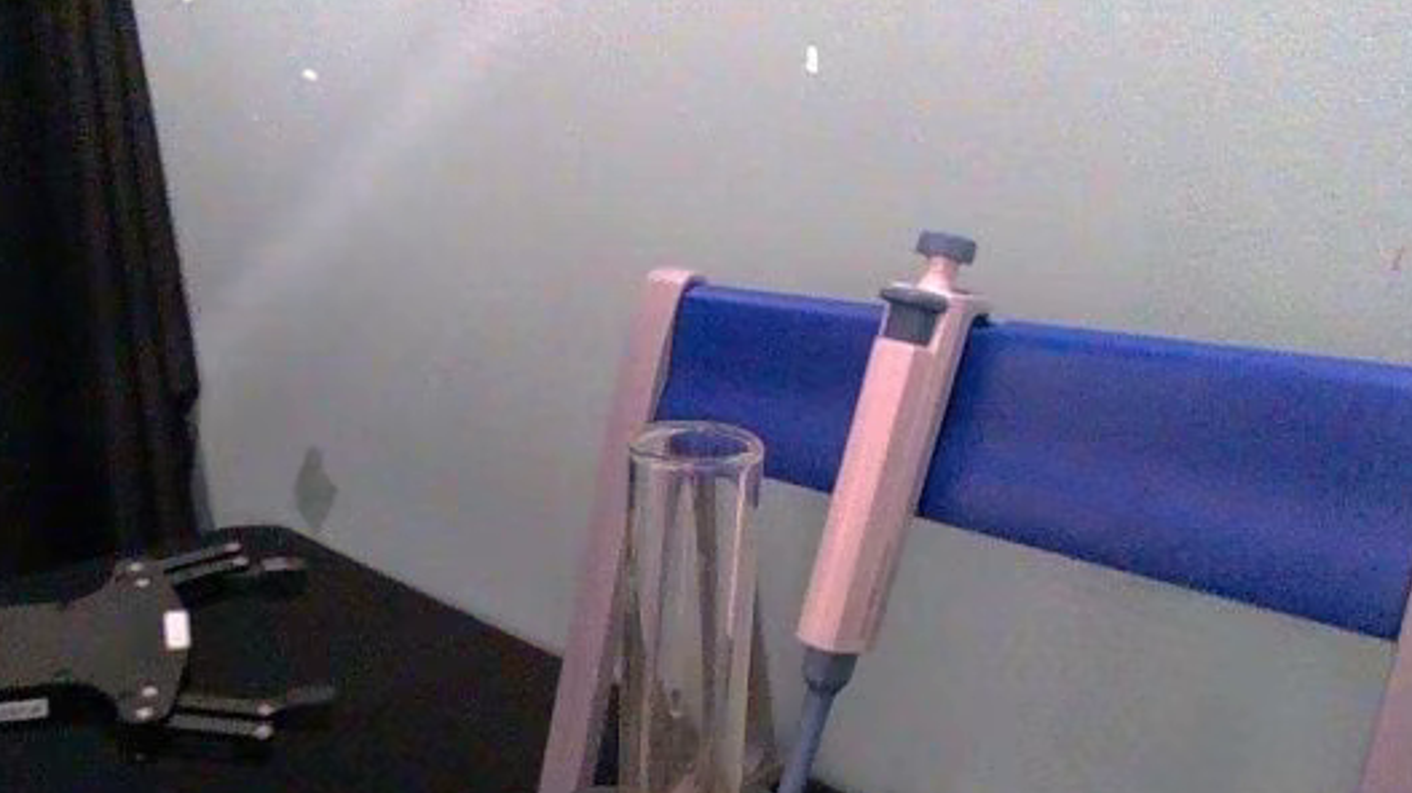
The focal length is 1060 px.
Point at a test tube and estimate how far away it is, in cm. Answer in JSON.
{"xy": [692, 470], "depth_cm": 11.6}
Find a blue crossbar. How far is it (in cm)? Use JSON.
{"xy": [1263, 478], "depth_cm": 27.6}
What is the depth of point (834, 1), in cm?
46.6
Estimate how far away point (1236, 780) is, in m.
0.412
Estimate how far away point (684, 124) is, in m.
0.539
